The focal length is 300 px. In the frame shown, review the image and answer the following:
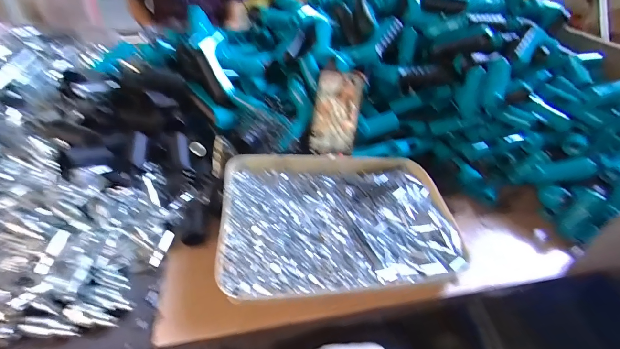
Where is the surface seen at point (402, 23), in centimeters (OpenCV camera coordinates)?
(19.0, -31.0, 61.9)

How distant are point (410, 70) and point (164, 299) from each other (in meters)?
0.542

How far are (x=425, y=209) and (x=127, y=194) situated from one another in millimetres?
446

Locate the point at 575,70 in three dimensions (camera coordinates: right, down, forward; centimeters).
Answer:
(57.1, -22.4, 64.6)

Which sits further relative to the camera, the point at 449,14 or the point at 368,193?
the point at 449,14

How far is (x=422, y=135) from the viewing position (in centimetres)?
58.3

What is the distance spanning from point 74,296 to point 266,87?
43.9 cm

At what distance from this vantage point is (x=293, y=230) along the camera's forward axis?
1.321ft

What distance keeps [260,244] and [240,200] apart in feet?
0.276

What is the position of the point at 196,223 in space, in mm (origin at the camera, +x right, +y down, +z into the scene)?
(-168, 72, 444)

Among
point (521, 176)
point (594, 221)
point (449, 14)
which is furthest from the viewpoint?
point (449, 14)

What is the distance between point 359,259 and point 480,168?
318 mm

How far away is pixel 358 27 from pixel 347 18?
4.1cm

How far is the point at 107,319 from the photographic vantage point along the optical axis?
34.4 cm

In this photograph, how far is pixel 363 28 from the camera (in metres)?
0.626

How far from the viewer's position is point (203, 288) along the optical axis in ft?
1.265

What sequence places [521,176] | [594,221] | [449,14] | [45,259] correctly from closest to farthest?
[45,259]
[594,221]
[521,176]
[449,14]

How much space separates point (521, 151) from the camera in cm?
56.7

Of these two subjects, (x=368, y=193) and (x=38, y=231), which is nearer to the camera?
(x=38, y=231)

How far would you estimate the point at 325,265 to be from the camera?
0.368 m

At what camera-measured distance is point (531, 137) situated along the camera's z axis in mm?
551

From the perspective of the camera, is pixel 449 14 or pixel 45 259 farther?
pixel 449 14

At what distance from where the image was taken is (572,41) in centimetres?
76.4
